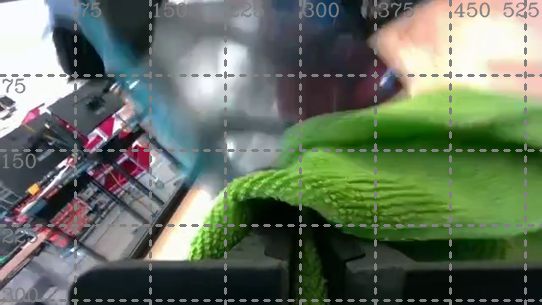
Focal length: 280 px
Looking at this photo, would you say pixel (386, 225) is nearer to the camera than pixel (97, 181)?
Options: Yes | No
Yes
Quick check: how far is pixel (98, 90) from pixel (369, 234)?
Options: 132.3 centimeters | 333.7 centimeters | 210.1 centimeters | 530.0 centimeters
333.7 centimeters
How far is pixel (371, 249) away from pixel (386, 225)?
1.1 centimeters
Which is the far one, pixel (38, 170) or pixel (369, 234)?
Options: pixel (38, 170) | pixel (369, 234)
pixel (38, 170)
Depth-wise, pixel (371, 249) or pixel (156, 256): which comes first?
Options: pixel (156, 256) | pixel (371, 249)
pixel (371, 249)
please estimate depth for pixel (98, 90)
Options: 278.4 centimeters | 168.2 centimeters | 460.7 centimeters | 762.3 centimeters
278.4 centimeters
